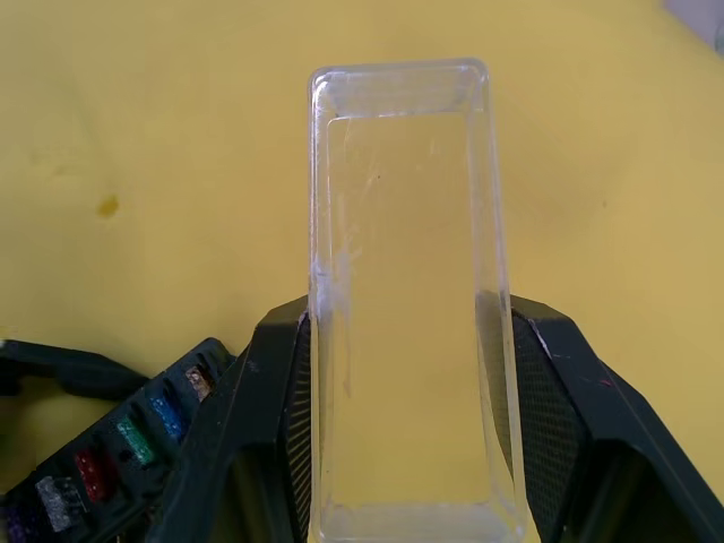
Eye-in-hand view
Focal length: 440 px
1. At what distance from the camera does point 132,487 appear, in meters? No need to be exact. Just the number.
0.15
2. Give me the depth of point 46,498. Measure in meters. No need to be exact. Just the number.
0.15
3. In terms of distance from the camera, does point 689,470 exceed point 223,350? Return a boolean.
False
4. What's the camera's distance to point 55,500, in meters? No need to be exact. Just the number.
0.15
